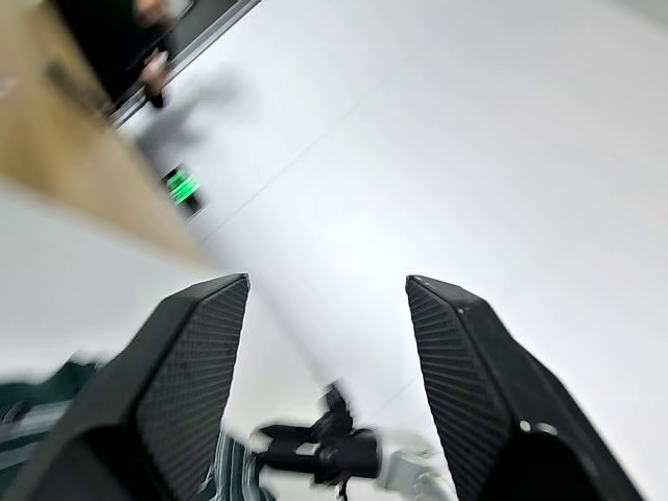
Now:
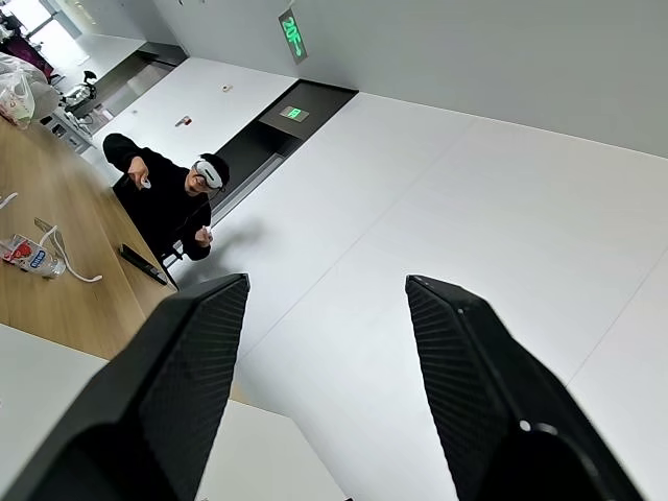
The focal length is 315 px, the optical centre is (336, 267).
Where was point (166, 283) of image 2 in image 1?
[107, 122]
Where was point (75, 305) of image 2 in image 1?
out of view
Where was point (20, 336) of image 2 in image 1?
out of view
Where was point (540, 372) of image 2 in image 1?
on the gripper
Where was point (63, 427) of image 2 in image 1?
on the gripper
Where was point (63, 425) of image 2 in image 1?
on the gripper
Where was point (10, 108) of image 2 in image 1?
out of view
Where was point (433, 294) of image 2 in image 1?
on the gripper
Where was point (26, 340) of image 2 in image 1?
out of view
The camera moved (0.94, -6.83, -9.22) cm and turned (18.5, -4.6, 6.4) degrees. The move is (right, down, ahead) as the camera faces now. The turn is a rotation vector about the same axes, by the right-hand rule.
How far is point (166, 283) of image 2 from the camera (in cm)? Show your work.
In image 1: (107, 122)
Lens distortion: small
With the camera's turn undone = (107, 122) rotated by (-18.5, 4.6, -6.4) degrees = (151, 258)
Shift in y = 258 - 283 = -25 px
Pixels from centre = 258 - 267 = -9 px
Depth = (focal length * move down - pixels from centre * move ahead) / shift = (315 * (-6.83) - (-9) * (-9.22)) / (-25) = (-2151.45 - 82.98) / (-25) = -2234.43 / (-25) = 89.4 cm
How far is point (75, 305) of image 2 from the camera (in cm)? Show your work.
In image 1: out of view, so can't triangulate
Depth by eye: about 50.1 cm
